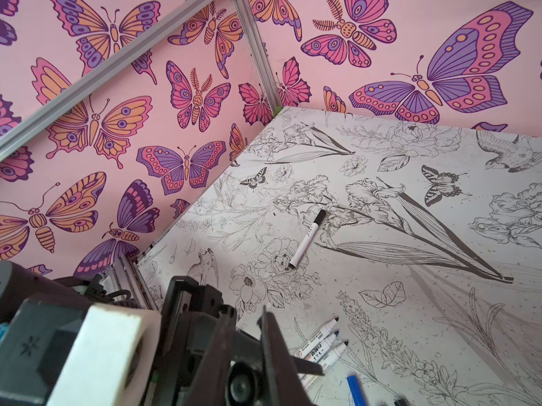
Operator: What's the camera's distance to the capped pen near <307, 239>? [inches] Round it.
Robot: 19
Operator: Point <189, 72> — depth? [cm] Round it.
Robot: 62
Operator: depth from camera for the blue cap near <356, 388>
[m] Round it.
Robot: 0.33
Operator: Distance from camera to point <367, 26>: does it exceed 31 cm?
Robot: Yes
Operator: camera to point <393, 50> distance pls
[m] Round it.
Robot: 0.52
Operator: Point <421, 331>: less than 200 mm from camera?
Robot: No
